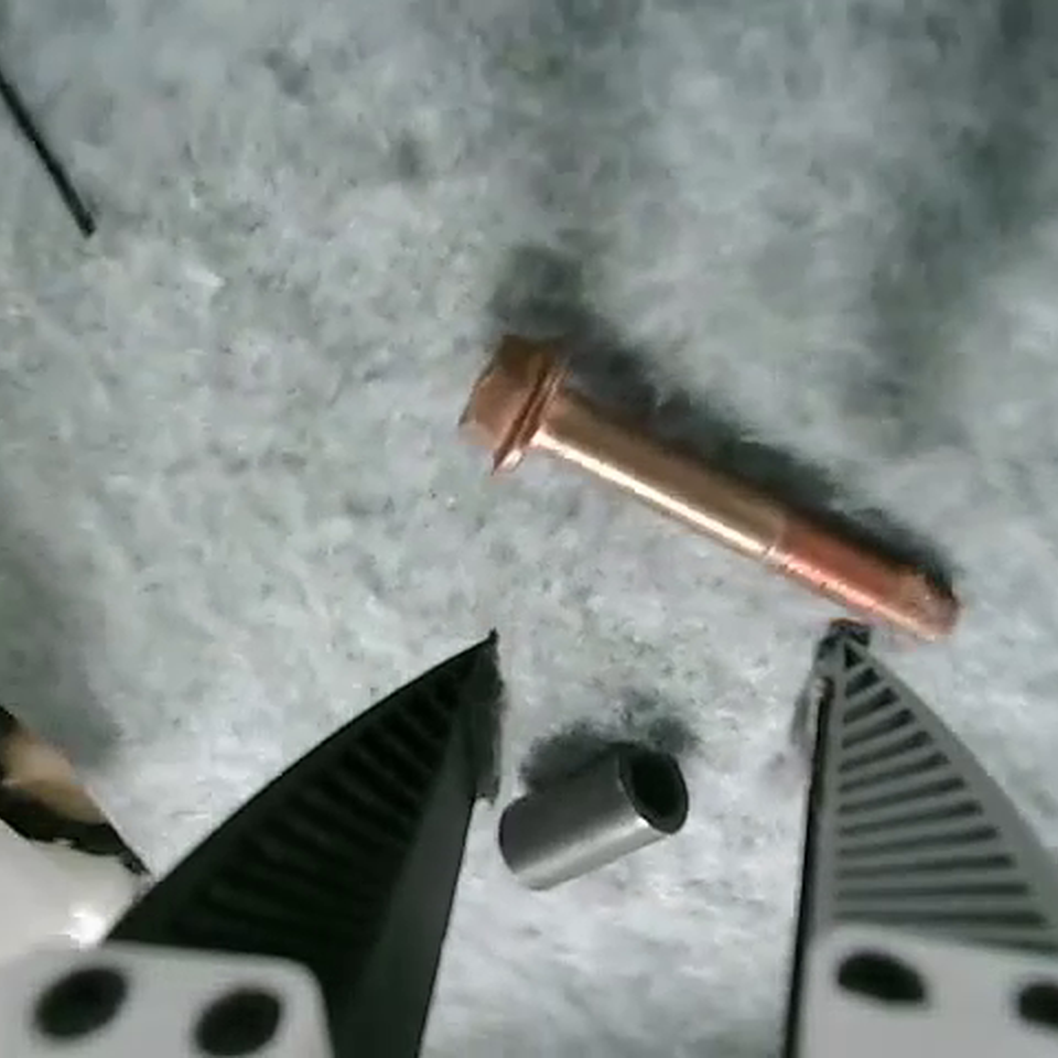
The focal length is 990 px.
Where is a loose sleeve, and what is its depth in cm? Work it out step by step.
Pixel: (594, 810)
Opposite edges: (569, 765), (614, 860)
Size in the image = sqrt((614 - 569)^2 + (860 - 765)^2) = 105 px
Physical size: about 1.8 cm
Depth = focal length * physical size / size in the image = 990 * 1.8 / 105 = 17.0 cm
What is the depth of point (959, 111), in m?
0.106
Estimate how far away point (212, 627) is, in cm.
18.1
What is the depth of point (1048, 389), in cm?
11.9
